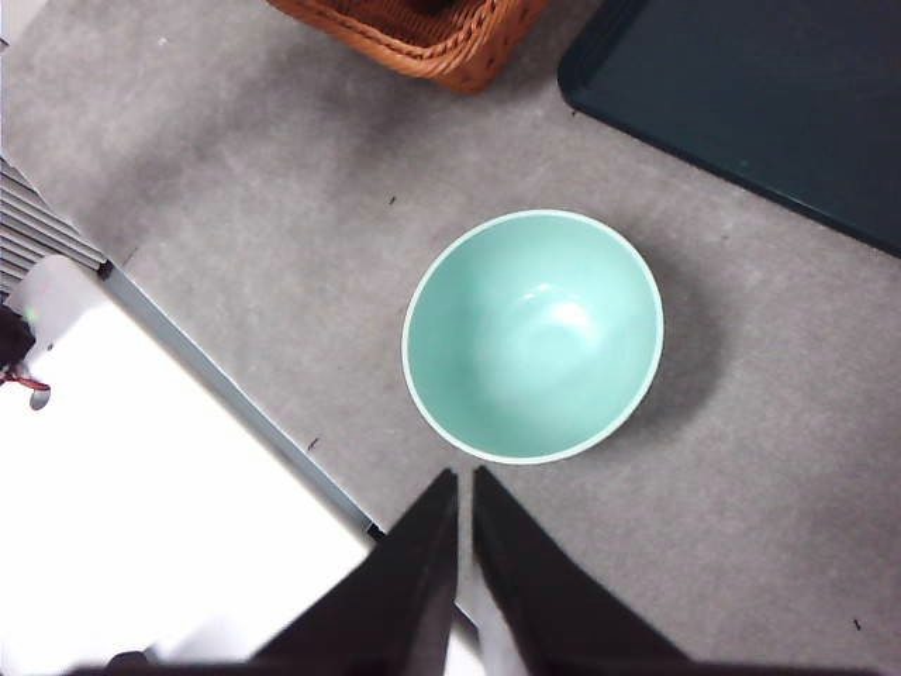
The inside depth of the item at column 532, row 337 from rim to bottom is 4.7 cm.
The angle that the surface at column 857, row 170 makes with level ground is 1°.
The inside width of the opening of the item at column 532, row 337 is 11.5 cm.
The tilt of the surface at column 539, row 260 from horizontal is 64°.
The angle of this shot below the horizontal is 62°.
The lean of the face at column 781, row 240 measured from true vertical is 90°.
